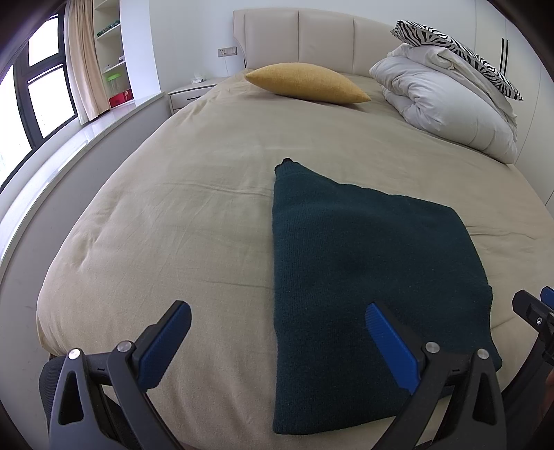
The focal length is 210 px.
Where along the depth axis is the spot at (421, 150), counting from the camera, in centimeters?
The spot at (421, 150) sits about 40.9 centimeters away.
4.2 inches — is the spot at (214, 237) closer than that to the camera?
No
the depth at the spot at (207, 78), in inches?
61.6 inches.
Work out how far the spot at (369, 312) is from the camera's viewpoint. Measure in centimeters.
About 10.9 centimeters from the camera.
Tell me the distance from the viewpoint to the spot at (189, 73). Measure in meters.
Maybe 1.474 meters.
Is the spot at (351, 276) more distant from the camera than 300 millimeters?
No
